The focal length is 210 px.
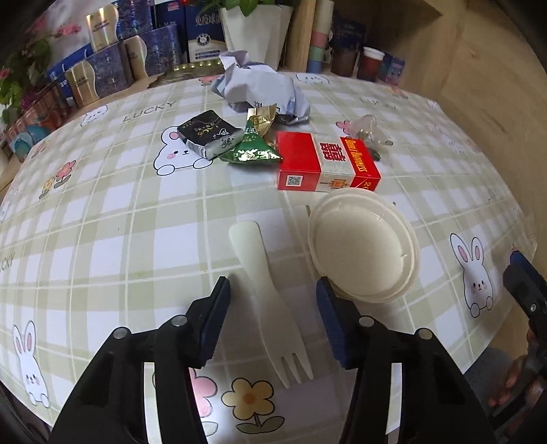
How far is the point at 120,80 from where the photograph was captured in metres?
0.382

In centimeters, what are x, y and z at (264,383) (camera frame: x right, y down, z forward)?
(-0.5, 9.1, 9.8)

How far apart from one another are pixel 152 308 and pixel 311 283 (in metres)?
0.108

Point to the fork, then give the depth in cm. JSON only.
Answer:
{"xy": [270, 301], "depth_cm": 12.6}

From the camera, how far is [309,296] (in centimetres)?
12.9

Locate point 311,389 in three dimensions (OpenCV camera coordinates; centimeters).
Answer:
(2.4, 9.7, 9.6)

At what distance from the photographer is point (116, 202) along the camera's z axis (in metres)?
0.158

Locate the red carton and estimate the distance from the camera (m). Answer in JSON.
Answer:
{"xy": [325, 164], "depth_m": 0.161}

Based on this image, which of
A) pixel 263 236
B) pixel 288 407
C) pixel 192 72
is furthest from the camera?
pixel 192 72

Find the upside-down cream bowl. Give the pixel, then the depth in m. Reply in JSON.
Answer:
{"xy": [362, 246], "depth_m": 0.151}

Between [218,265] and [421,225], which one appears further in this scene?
[421,225]

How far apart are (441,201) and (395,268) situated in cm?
13.1

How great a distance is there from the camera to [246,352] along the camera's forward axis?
108 mm

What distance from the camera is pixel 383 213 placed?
0.535 feet

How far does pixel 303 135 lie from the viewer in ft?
0.593

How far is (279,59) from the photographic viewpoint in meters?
0.404

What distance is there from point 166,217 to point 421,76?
78.1 centimetres

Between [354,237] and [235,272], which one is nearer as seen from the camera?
[235,272]

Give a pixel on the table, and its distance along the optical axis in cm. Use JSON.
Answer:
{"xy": [103, 222], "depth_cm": 14.5}

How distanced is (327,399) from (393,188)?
19.7cm

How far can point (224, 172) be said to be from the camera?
0.182 m
